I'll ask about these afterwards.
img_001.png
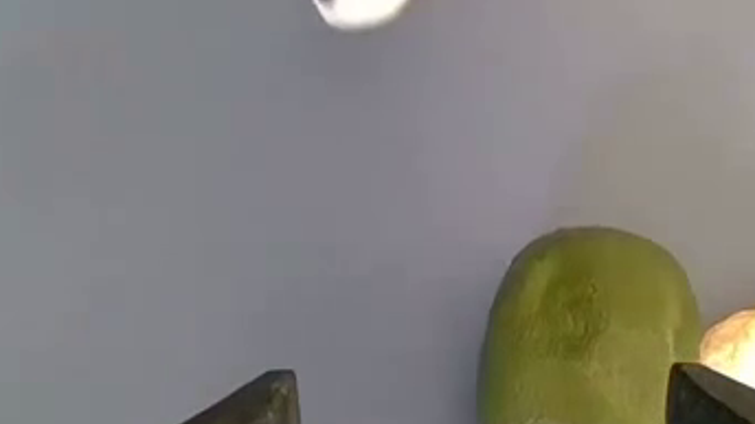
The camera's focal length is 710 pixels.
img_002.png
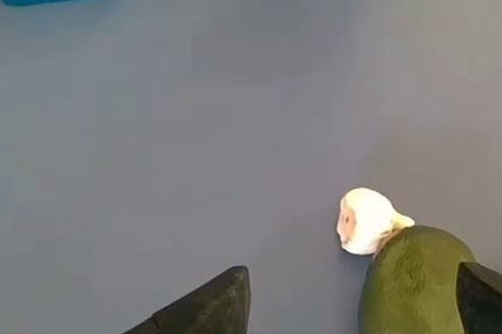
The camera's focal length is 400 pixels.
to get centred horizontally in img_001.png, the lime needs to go left.
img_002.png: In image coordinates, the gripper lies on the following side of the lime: left.
